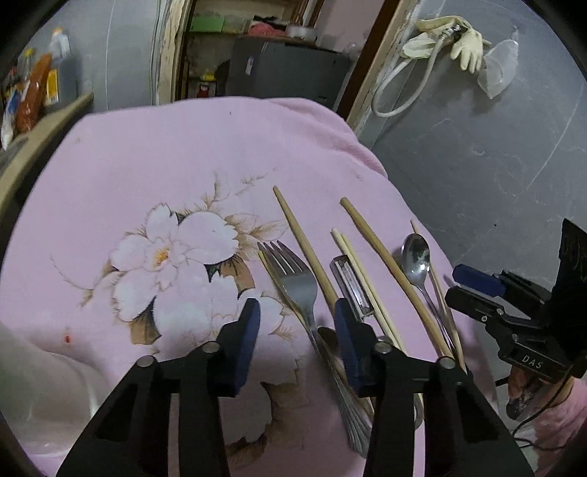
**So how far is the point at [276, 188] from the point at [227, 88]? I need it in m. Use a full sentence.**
The distance from the point at [276, 188] to the point at [227, 88] is 1.35 metres.

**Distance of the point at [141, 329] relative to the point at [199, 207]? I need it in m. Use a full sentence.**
The vector from the point at [199, 207] to the point at [141, 329] has a length of 0.11 metres.

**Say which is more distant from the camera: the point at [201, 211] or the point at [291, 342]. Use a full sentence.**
From the camera's viewpoint, the farther of the point at [201, 211] and the point at [291, 342] is the point at [201, 211].

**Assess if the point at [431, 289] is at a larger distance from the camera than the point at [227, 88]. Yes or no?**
No.

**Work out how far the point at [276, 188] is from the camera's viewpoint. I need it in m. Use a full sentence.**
The depth of the point at [276, 188] is 0.21 metres.

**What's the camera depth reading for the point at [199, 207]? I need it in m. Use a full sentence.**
The photo places the point at [199, 207] at a depth of 0.17 metres.

